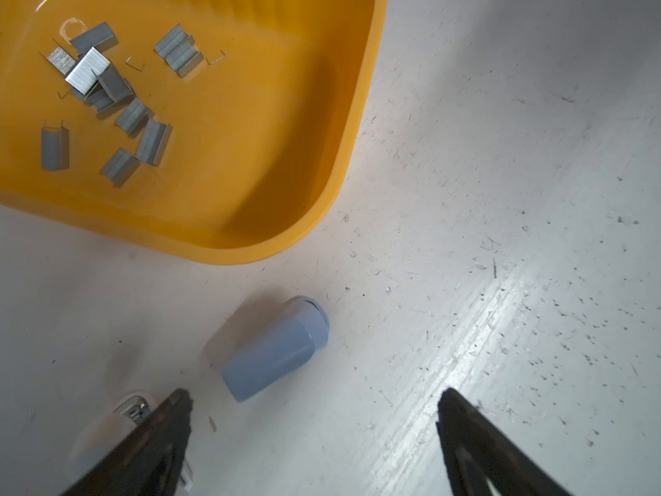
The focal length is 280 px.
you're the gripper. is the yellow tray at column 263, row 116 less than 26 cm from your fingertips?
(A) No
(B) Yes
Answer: (B)
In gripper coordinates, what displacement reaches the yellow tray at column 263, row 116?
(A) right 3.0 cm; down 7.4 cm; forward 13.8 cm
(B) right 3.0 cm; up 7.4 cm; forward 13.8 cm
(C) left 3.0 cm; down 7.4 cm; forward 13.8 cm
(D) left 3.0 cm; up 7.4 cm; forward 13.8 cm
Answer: (D)
